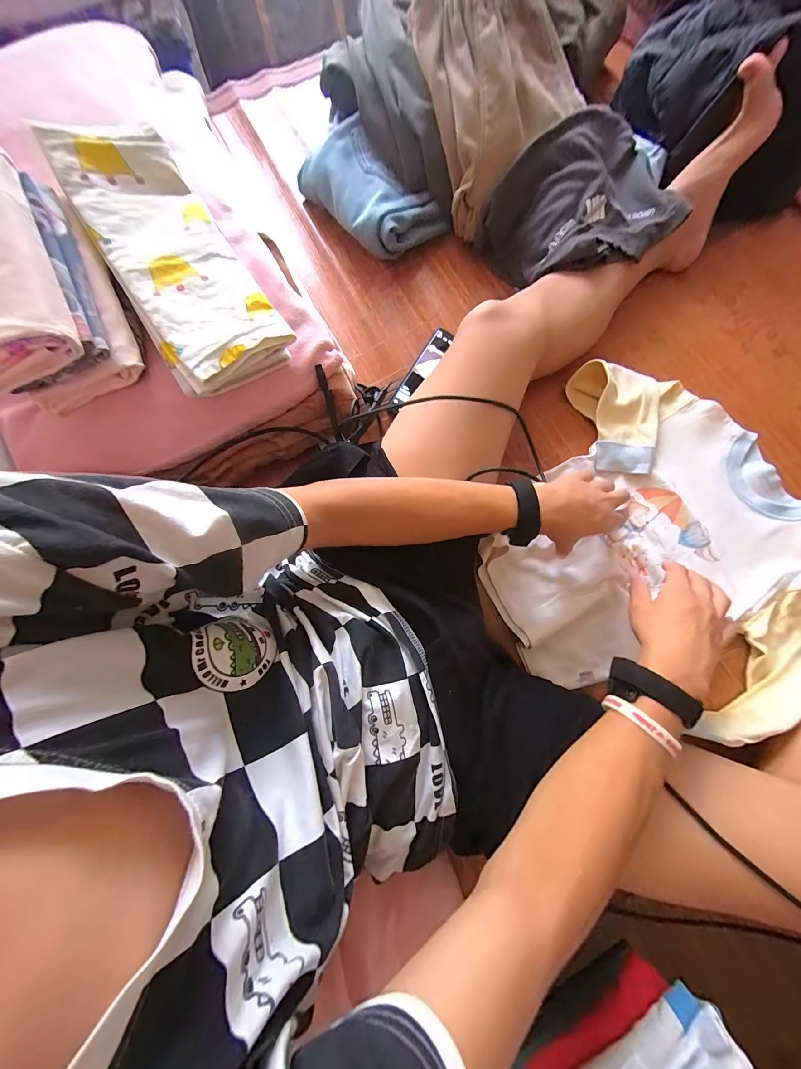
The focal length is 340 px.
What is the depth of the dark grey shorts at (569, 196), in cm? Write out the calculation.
Edge pixels: (489, 266), (644, 154)
Physical size ≈ 30.2 cm
Apparent size = √((644 - 489)² + (266 - 154)²) = 191 px
Depth = focal length × physical size / apparent size = 340 × 30.2 / 191 = 53.8 cm
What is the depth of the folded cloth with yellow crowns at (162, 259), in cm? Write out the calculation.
Edge pixels: (74, 126), (243, 382)
Physical size ≈ 35.0 cm
Apparent size = √((243 - 74)² + (382 - 126)²) = 307 px
Depth = focal length × physical size / apparent size = 340 × 35.0 / 307 = 38.8 cm
